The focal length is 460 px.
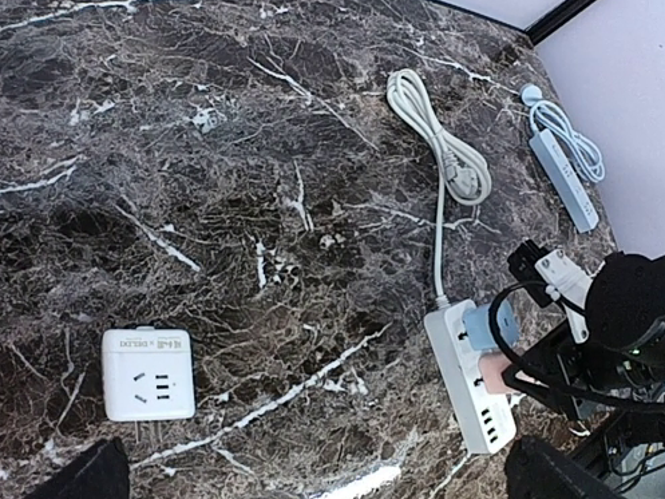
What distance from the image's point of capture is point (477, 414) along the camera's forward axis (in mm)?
413

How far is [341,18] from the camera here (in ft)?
1.742

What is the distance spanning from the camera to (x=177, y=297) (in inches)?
13.32

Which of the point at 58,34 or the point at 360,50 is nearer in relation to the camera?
the point at 58,34

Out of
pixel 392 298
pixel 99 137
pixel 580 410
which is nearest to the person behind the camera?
pixel 580 410

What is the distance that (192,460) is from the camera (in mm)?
306

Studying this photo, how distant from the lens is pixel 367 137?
0.487 meters

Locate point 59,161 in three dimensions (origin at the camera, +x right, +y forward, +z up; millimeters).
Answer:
(-217, 317, 69)

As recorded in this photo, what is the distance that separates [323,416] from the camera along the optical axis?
369 millimetres

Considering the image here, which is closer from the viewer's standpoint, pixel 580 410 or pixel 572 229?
pixel 580 410

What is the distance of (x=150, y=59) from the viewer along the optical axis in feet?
1.252

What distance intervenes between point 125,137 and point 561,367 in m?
0.393

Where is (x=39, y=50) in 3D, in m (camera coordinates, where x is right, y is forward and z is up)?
(-0.263, 0.326, 0.177)

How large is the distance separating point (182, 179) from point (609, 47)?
844 mm

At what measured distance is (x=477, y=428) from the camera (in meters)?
0.415

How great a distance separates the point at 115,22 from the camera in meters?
0.373

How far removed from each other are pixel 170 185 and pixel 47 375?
18.1 centimetres

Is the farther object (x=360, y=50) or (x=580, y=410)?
(x=360, y=50)

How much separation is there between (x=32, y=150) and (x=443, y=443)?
1.498 feet

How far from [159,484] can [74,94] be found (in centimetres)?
32.4

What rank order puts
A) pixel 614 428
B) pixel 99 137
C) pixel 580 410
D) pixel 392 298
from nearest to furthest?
pixel 580 410, pixel 99 137, pixel 392 298, pixel 614 428

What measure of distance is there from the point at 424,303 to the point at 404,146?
0.180 meters

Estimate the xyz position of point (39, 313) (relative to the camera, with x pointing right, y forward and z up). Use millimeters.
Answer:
(-209, 281, -48)
